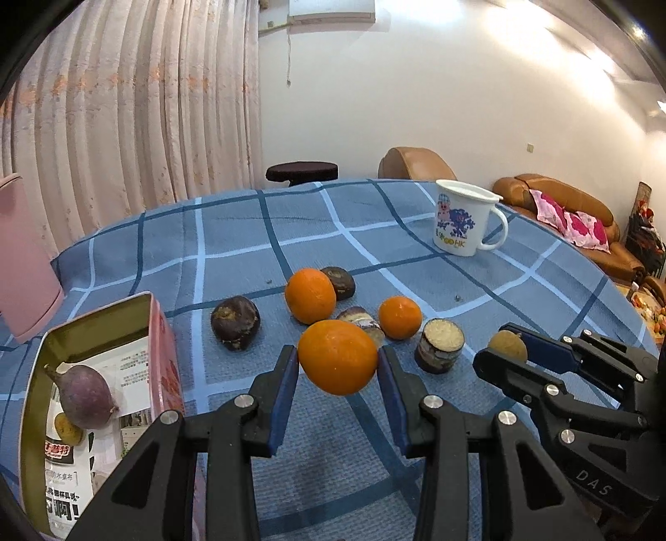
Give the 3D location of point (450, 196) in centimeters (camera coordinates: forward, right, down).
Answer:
(30.7, 15.5, -12.3)

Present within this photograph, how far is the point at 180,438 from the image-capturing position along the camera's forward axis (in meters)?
0.057

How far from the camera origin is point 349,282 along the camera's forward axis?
0.818 feet

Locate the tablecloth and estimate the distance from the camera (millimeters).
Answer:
[233,233], 348 millimeters

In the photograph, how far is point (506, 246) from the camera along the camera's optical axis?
34.3 cm

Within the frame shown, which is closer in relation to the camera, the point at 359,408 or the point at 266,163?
the point at 359,408

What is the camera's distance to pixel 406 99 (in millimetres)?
1880

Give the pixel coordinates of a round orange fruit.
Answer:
(337, 356)

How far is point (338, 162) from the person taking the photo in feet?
7.695

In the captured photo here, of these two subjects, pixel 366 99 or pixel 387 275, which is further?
pixel 366 99

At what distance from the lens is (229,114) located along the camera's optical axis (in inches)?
62.92

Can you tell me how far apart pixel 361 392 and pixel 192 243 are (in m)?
0.308

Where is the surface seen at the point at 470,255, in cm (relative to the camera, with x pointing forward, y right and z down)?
(34.3, 20.1, -4.7)

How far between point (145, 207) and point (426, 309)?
1443 mm

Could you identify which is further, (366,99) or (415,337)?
(366,99)

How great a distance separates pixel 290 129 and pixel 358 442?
2654mm

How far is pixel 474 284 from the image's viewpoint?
284mm

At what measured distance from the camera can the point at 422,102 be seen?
6.122 ft

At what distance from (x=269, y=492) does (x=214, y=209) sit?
0.372 meters
